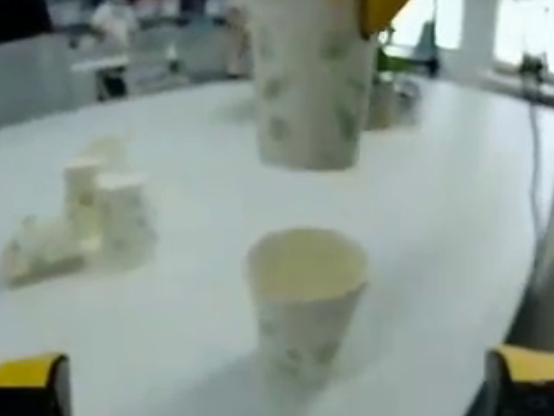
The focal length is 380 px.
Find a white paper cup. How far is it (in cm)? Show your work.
Position in the image: (306, 270)
Edges: (249, 278), (351, 318)
Apparent size = √((351 - 249)² + (318 - 278)²) = 110 px
True size ≈ 6.4 cm
Depth = focal length × true size / apparent size = 380 × 6.4 / 110 = 22.1 cm
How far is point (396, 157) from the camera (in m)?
0.649
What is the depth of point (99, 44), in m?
3.948
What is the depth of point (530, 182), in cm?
56.6
